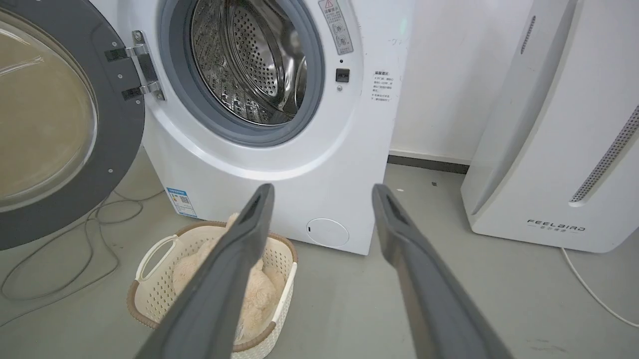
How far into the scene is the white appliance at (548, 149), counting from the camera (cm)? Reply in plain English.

The estimated depth of the white appliance at (548, 149) from the camera is 51.8 cm.

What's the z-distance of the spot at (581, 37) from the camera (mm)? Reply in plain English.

The spot at (581, 37) is at a depth of 396 mm.

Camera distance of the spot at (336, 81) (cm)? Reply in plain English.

The range from the camera to the spot at (336, 81) is 42.2 cm.

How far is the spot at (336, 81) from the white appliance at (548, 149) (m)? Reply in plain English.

The actual distance between the spot at (336, 81) and the white appliance at (548, 149) is close to 0.495 m.

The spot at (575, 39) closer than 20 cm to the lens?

no

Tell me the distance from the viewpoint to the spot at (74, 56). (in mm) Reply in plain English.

Along the camera's viewing axis, the spot at (74, 56) is 389 mm out.

